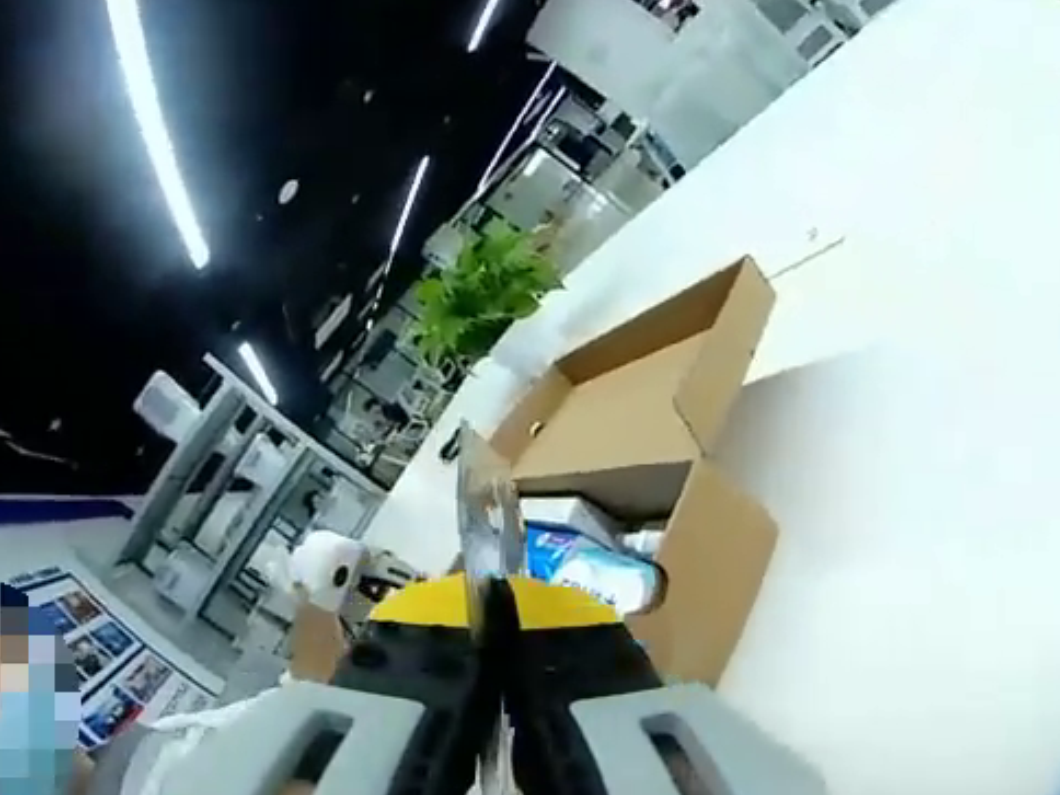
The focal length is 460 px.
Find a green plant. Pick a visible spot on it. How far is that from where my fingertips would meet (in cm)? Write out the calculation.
Where the fingertips would meet: at (518, 556), depth ≈ 12.8 cm
Green plant: at (496, 283), depth ≈ 91.3 cm
Forward = object depth − fingertip depth = 91.3 − 12.8 = 78.5 cm
Right of the fingertips ≈ 2.1 cm
Down from the fingertips ≈ -22.4 cm
Distance = √(forward² + right² + down²) = √(78.5² + 2.1² + (-22.4)²) = 81.7 cm
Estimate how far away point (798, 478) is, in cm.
24.3
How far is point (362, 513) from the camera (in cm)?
247.5
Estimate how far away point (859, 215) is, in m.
0.310
